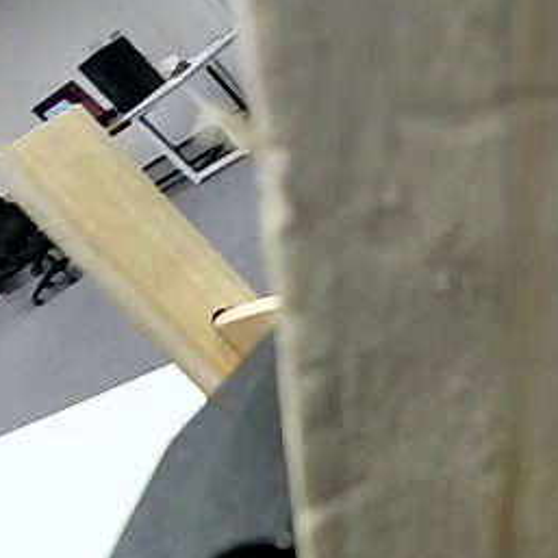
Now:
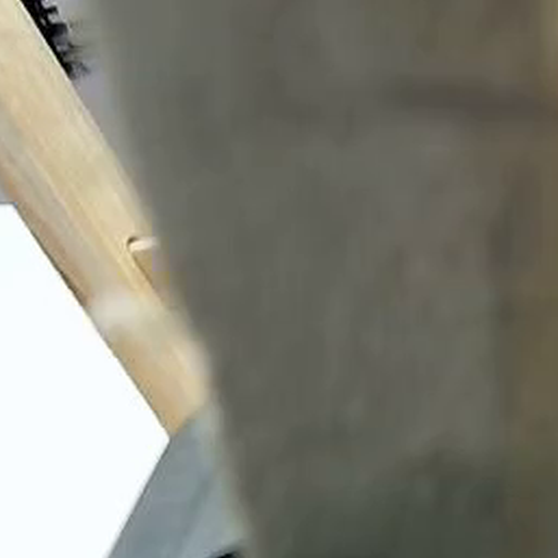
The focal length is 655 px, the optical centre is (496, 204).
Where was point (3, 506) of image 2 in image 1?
out of view
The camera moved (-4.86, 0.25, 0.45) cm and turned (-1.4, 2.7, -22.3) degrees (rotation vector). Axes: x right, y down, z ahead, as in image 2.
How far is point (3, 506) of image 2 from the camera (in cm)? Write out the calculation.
In image 1: out of view, so can't triangulate
Estimated depth ~ 31.4 cm
